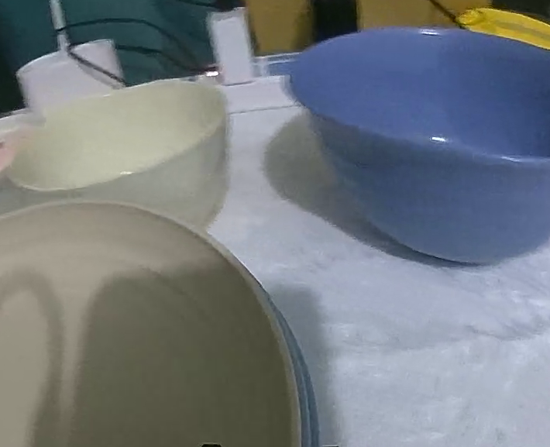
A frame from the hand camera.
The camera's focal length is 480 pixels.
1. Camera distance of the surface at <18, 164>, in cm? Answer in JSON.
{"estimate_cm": 22.9}
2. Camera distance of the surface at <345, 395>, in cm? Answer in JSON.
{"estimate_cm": 16.9}
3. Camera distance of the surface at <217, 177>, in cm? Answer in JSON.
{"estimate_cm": 24.0}
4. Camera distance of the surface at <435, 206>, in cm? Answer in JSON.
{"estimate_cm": 17.2}
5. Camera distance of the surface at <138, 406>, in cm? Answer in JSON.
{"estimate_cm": 14.6}
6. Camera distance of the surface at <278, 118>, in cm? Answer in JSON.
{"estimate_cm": 36.6}
